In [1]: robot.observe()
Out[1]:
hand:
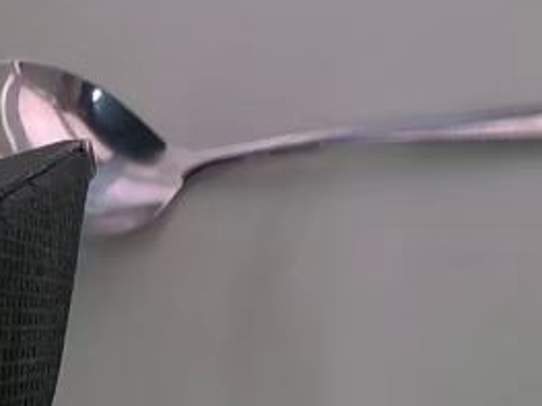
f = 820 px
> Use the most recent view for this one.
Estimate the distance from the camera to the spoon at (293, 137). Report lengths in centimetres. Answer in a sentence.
It's 18.6 cm away.
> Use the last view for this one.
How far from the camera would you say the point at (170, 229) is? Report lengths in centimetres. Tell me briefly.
Around 16.8 cm.
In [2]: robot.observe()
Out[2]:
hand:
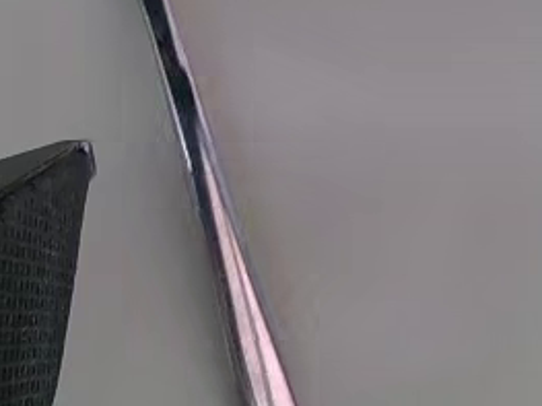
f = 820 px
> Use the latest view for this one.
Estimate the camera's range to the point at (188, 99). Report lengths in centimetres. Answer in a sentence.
It's 14.5 cm away.
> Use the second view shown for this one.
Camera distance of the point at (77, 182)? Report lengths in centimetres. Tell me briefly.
9.9 cm or so.
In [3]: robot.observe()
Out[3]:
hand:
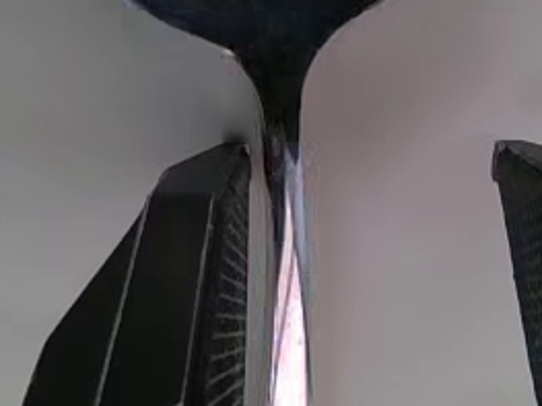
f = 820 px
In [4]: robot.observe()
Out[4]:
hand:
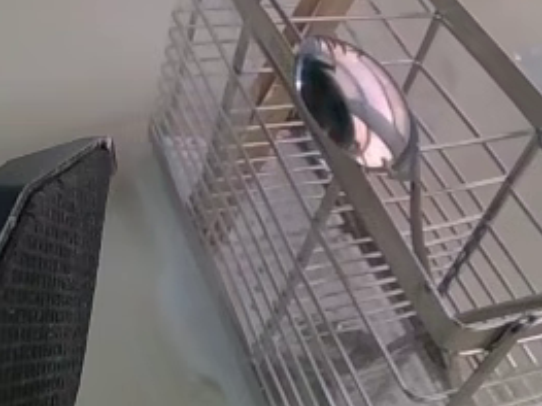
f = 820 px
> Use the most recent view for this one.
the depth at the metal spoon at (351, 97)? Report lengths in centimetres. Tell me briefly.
Roughly 24.5 cm from the viewpoint.
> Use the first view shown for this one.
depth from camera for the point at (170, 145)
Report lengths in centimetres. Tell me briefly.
Depth: 17.8 cm.
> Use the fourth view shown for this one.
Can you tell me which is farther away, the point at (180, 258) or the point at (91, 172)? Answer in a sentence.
The more distant is the point at (180, 258).
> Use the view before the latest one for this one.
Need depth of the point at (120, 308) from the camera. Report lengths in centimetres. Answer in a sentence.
It's about 6.8 cm away.
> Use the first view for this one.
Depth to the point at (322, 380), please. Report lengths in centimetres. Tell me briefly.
Close to 15.5 cm.
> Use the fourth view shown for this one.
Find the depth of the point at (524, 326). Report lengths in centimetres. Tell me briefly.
Roughly 22.1 cm from the viewpoint.
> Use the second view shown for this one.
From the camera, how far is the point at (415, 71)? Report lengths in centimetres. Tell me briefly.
16.1 cm, roughly.
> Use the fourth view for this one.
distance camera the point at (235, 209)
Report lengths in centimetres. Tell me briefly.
About 34.3 cm.
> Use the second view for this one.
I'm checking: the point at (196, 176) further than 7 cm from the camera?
Yes
